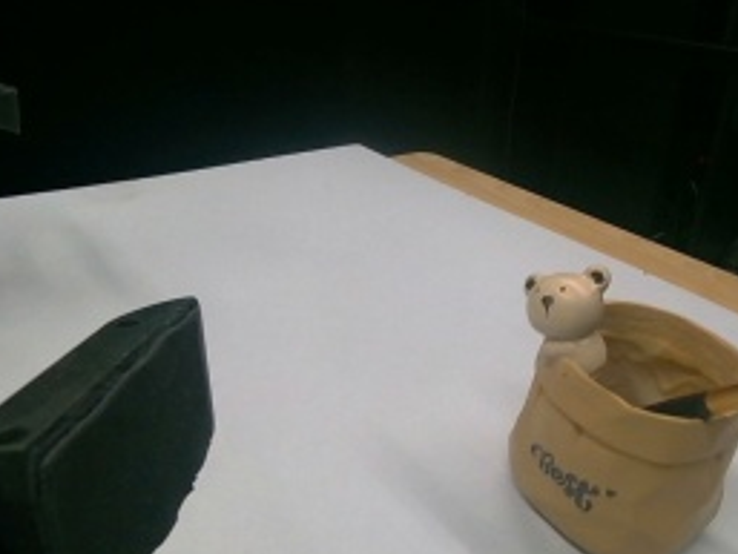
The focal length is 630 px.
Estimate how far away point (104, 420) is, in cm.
6.4
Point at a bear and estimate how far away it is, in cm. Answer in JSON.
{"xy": [564, 294], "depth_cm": 21.7}
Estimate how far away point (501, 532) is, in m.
0.247
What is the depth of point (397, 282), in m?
0.432
